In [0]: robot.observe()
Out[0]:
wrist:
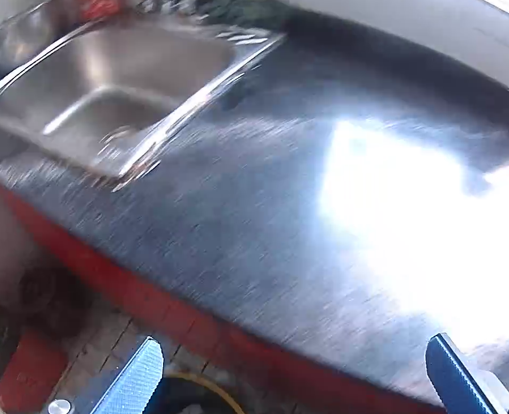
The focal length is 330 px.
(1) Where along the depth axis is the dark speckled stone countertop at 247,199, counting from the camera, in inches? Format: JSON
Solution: {"answer_in": 11.5}
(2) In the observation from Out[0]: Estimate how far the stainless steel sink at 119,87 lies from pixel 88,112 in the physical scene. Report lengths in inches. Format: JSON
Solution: {"answer_in": 3.7}
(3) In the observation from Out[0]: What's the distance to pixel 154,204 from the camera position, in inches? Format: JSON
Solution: {"answer_in": 11.4}
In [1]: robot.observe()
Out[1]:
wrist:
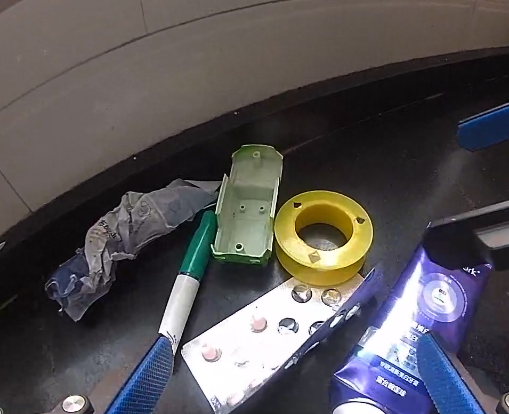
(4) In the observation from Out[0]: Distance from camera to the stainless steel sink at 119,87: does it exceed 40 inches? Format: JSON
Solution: {"answer": false}
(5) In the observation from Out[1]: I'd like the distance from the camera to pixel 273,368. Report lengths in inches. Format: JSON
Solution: {"answer_in": 6.0}
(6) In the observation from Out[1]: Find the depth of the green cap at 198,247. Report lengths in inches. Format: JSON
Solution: {"answer_in": 7.3}
